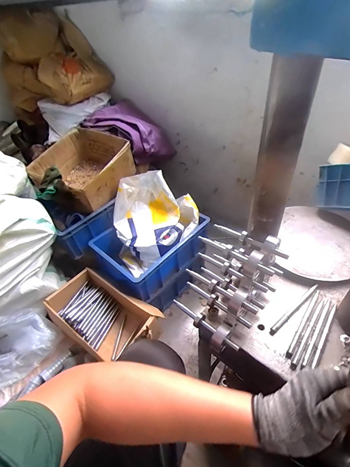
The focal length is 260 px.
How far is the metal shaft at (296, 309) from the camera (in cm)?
55.8
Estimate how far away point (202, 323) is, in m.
0.506
